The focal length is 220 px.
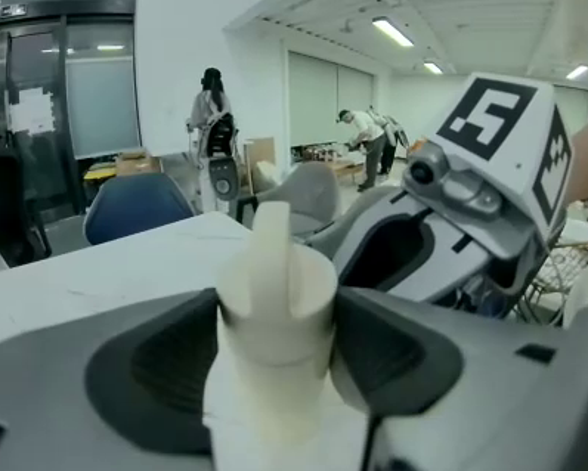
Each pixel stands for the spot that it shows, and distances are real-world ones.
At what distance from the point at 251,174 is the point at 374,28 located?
126.57 inches

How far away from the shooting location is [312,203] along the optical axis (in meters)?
1.078

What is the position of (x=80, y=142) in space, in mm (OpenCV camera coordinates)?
(-2559, -966, 1821)

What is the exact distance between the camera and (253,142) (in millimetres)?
2961

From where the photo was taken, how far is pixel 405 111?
463.2 centimetres

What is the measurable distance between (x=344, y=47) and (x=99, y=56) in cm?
455.6

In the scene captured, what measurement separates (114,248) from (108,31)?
314.8 centimetres

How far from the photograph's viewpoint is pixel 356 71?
426.5cm

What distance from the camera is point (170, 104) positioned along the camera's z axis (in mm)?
2164

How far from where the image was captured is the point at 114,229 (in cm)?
70.2

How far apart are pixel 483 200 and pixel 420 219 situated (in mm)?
49

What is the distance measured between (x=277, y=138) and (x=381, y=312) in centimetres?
377.6

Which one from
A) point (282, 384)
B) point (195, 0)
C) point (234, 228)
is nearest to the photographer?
point (282, 384)

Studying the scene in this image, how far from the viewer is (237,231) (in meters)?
0.505

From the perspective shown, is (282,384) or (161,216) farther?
(161,216)

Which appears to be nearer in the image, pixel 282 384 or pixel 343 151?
pixel 282 384

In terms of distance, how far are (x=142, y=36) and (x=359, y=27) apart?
3.305 m

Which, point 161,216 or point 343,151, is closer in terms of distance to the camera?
point 161,216

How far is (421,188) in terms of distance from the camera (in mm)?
146

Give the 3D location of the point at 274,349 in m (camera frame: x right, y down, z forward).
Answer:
(-0.008, 0.049, 0.094)

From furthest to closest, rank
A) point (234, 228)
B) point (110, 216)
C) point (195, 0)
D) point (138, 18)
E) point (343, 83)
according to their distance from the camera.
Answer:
point (343, 83) > point (195, 0) > point (138, 18) > point (110, 216) > point (234, 228)

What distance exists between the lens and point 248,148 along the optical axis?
3.013 metres

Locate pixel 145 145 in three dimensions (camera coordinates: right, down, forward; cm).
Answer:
(-181.2, -102.3, 220.5)
